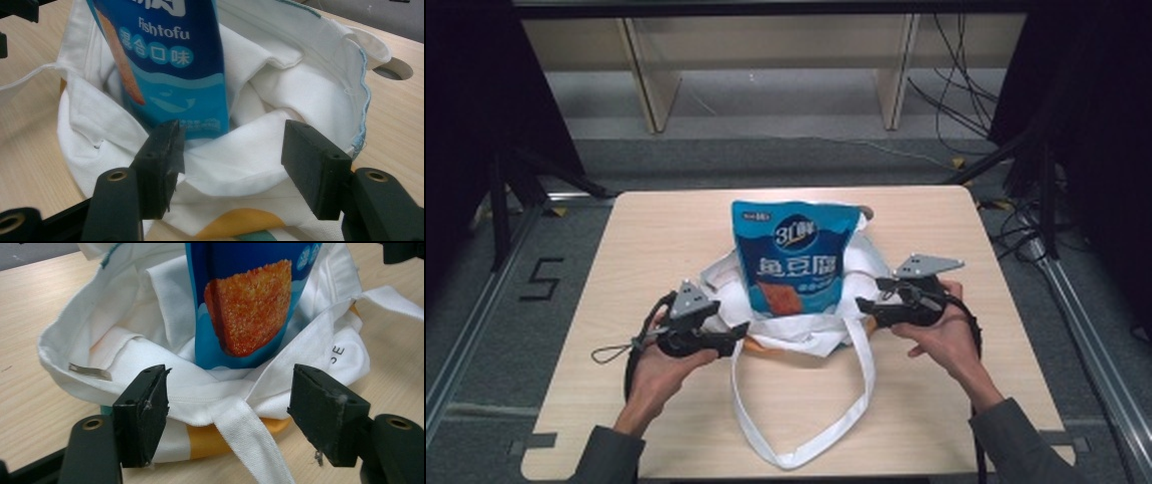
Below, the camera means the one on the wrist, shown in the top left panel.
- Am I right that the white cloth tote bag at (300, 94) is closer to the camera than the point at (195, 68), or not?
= nope
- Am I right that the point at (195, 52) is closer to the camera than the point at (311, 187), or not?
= nope
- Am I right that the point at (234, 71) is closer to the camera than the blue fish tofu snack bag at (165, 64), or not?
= nope
